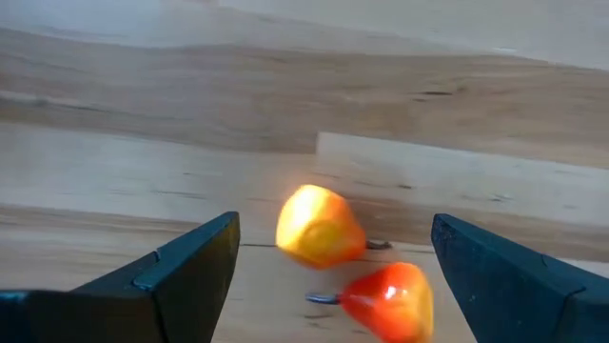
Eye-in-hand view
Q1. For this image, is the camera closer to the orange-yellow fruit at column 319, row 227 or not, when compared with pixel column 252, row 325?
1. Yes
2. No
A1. 1. Yes

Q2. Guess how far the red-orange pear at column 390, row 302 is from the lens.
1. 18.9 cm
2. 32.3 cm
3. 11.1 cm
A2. 3. 11.1 cm

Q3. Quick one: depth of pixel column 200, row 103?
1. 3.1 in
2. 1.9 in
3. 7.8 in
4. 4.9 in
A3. 4. 4.9 in

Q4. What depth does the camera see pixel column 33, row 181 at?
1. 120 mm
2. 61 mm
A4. 1. 120 mm

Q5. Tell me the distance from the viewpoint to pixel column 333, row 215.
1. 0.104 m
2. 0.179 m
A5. 1. 0.104 m

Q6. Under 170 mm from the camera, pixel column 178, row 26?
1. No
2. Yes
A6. 2. Yes

